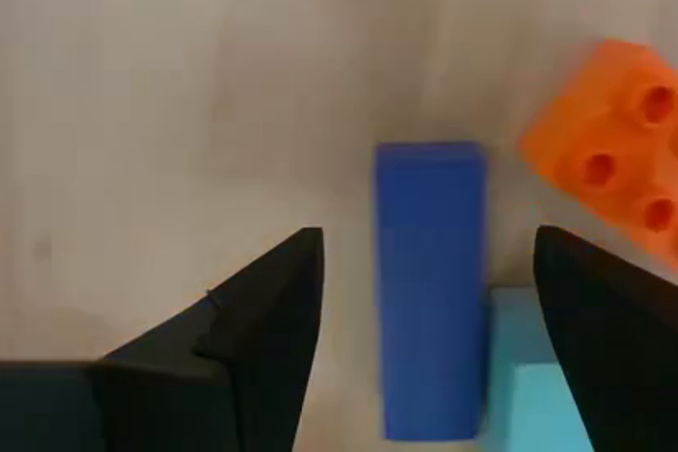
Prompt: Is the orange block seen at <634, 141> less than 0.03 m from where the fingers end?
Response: Nope

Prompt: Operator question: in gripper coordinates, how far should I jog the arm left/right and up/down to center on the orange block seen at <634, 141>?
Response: 4.6 cm right, then 2.0 cm up

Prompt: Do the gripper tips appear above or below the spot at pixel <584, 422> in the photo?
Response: Above

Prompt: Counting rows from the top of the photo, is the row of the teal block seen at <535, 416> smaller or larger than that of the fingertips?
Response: Larger

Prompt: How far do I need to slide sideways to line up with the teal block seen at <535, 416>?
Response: 2.7 cm right

